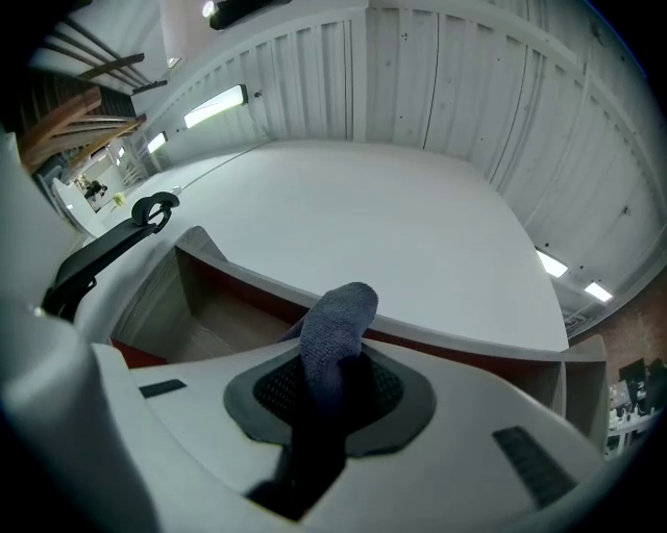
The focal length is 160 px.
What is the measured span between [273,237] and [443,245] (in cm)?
44.2

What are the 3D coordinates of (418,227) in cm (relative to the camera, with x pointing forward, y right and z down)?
(40.1, 23.3, -9.8)

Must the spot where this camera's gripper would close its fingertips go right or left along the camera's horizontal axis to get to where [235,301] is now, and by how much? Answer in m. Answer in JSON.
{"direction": "left", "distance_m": 0.196}

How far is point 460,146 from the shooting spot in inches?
37.44

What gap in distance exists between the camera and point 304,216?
1.482 feet

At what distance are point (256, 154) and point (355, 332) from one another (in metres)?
1.506

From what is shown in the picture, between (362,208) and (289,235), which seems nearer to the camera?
(289,235)

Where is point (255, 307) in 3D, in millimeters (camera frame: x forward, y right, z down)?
(275, -148, 85)

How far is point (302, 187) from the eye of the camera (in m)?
0.575

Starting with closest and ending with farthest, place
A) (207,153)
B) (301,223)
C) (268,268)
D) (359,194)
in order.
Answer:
(268,268), (301,223), (359,194), (207,153)

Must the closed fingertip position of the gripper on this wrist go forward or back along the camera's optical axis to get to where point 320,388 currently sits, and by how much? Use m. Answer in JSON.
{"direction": "back", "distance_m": 0.031}

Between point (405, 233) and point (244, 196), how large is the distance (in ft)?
2.051

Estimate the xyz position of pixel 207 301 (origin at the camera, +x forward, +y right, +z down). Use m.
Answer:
(0.285, -0.275, 0.085)

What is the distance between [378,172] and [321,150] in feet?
1.825

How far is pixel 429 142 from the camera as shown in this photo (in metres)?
1.038

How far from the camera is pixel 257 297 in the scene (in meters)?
0.196

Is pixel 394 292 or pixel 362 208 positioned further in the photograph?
pixel 362 208

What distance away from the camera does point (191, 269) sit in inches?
9.87

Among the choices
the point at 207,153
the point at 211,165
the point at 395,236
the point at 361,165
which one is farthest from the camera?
the point at 207,153

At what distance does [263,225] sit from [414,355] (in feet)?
1.546

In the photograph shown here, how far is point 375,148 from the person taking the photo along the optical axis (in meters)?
0.981

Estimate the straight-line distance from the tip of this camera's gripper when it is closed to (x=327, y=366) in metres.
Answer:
0.032

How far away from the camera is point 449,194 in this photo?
0.535 meters

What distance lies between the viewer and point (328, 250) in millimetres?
359

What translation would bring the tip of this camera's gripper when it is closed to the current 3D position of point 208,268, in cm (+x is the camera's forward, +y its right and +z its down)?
(8.7, -17.4, -4.5)

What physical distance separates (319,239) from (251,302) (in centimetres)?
20.9

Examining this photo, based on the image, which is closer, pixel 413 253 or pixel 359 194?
pixel 413 253
